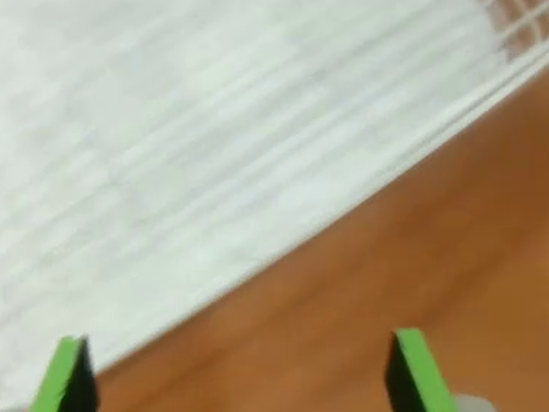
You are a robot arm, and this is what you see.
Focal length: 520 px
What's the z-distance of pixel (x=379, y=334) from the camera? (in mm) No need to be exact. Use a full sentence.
Seen from the camera, pixel (x=379, y=334) lies at a depth of 326 millimeters.

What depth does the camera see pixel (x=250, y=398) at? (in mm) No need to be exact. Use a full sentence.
The distance from the camera to pixel (x=250, y=398) is 311 millimeters.

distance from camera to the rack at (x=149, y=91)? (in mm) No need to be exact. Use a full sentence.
The z-distance from the camera to the rack at (x=149, y=91) is 318 millimeters.

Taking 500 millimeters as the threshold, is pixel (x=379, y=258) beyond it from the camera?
no

